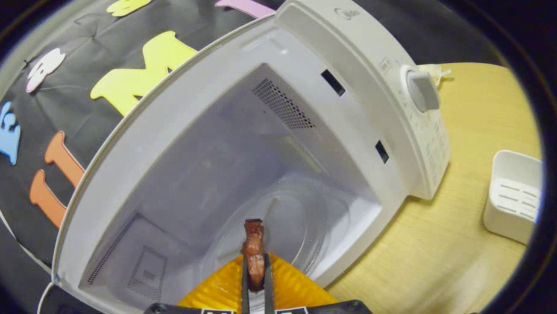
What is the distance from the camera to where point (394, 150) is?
0.158 m

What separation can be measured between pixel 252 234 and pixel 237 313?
80 millimetres

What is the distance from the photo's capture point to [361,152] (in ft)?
0.490

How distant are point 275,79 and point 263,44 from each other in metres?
0.029

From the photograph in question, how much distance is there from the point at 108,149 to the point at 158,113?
0.037 metres

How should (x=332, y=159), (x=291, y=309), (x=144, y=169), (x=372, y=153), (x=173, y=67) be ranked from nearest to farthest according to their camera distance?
(x=291, y=309), (x=144, y=169), (x=372, y=153), (x=332, y=159), (x=173, y=67)

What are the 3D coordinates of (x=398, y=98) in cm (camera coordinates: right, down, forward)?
(9.6, -5.4, 12.6)

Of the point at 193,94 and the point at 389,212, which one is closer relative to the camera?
the point at 193,94

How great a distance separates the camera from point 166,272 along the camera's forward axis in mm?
219

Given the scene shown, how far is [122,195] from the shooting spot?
80mm

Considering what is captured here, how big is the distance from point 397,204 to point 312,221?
111 mm

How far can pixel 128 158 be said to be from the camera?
0.265 ft

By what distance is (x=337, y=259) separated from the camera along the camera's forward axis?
16.7cm

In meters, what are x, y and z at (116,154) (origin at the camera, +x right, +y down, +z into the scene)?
(-0.086, -0.005, 0.077)

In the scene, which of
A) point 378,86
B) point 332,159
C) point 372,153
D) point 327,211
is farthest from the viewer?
point 327,211

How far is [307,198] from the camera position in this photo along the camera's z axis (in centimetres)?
27.4

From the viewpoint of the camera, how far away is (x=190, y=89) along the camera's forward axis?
0.299 ft

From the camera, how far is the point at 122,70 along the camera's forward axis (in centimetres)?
38.9

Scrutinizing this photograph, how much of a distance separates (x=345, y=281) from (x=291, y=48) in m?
0.258

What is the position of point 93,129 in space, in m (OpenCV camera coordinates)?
(-0.509, -0.115, 0.356)

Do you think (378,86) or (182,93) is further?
(378,86)

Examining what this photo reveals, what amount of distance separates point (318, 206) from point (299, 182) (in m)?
0.074

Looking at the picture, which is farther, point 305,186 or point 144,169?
point 305,186
